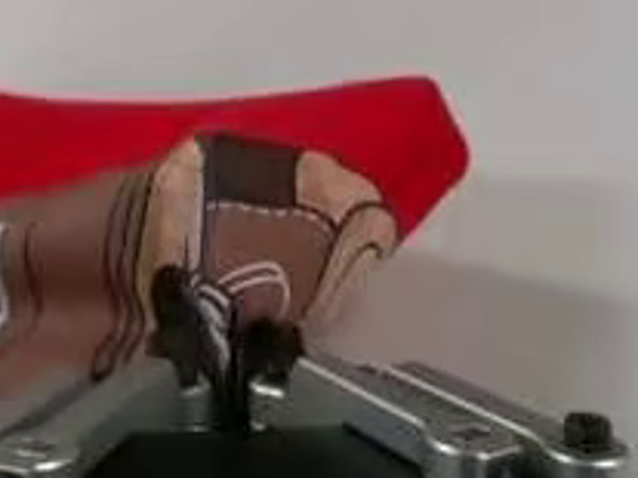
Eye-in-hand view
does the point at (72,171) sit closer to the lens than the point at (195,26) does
yes
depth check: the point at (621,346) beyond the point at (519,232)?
no
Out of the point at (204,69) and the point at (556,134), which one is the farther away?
the point at (204,69)
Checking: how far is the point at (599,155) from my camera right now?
approximately 367 mm
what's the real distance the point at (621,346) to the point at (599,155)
approximately 98 mm
